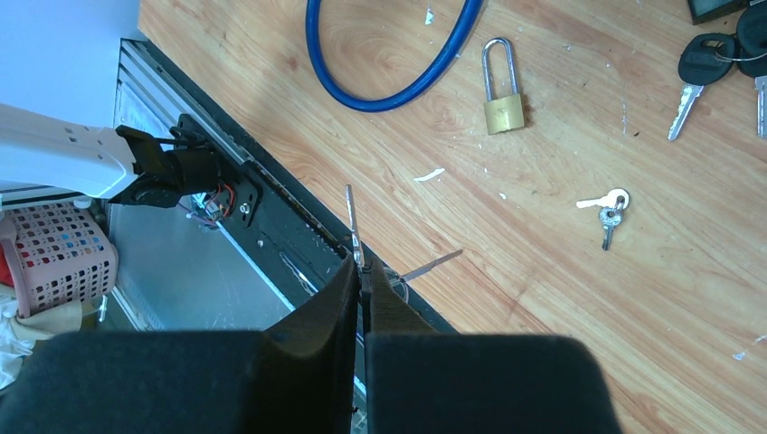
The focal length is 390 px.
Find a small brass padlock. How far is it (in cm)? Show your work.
Location: (504, 117)
Edge pixels: (485, 87), (517, 82)
Size in pixels = √((517 − 485)² + (87 − 82)²) = 32 px
Physical size ≈ 2.5 cm
Depth = focal length × physical size / size in pixels = 390 × 2.5 / 32 = 30.5 cm
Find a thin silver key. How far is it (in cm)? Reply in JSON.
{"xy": [691, 90], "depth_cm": 24.3}
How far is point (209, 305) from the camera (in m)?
0.66
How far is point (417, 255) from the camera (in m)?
0.39
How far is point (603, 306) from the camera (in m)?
0.30
